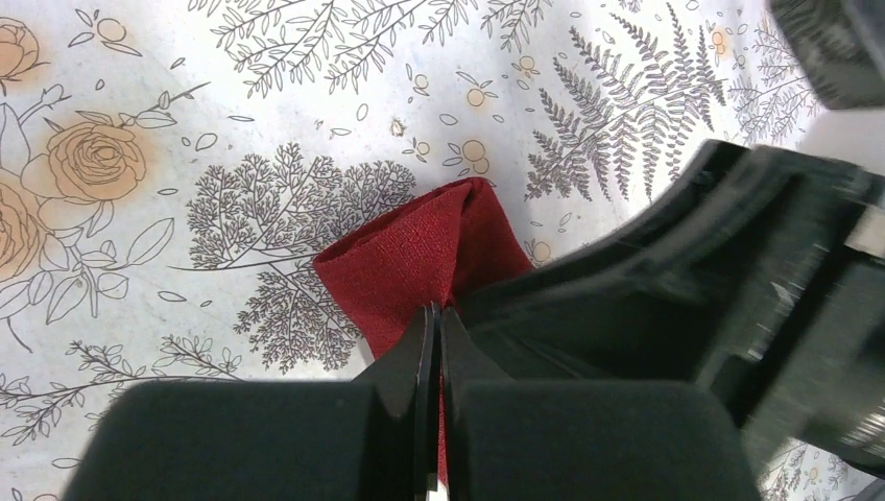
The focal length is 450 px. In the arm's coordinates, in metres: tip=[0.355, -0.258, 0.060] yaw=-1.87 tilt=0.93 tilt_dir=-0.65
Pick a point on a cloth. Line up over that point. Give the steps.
Cloth: at (437, 249)
Where the gripper would land: (393, 297)
Error right in the picture: about 0.003 m
Error up in the picture: about 0.020 m
Picture right, in the arm's axes = (cos(yaw), sin(yaw)) = (cos(-1.87), sin(-1.87)) = (-0.295, -0.956)
Picture up, in the arm's axes = (-sin(yaw), cos(yaw)) = (0.956, -0.295)
Move = error right * picture right + error up * picture up = 0.003 * (-0.295, -0.956) + 0.020 * (0.956, -0.295) = (0.018, -0.009) m
Goal = tip + move = (0.355, -0.258) + (0.018, -0.009) = (0.373, -0.267) m
Length of the move = sqrt(0.018^2 + (-0.009)^2) = 0.02012 m
Lined up before the move (within 0.02 m)? 0.02012 >= 0.02, so no
